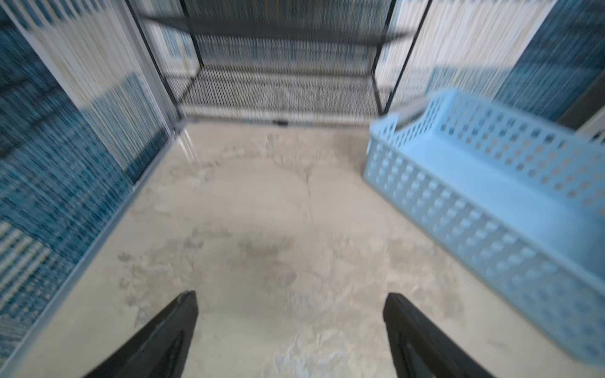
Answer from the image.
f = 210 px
What is the Euclidean distance from the gripper fingertips to the basket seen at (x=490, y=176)? (Unit: inches)
15.0 inches

